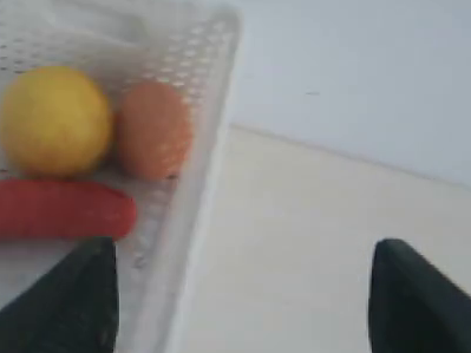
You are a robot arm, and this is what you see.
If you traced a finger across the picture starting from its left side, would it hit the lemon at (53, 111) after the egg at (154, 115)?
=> no
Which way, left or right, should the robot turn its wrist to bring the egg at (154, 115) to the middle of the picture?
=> left
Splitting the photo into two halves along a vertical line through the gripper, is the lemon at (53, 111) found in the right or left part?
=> left
